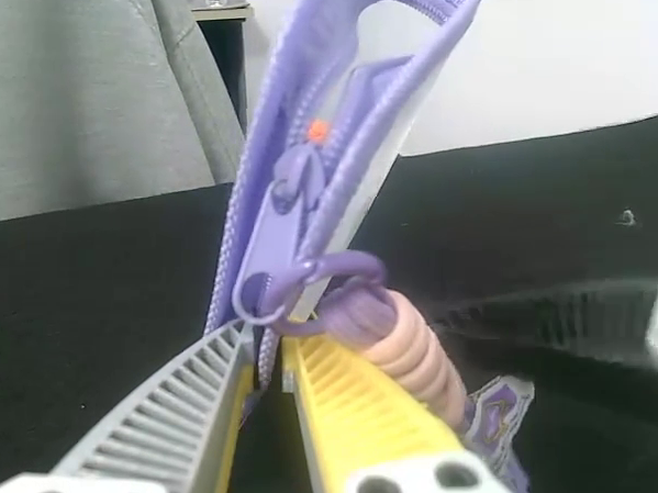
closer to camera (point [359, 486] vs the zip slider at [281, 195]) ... point [359, 486]
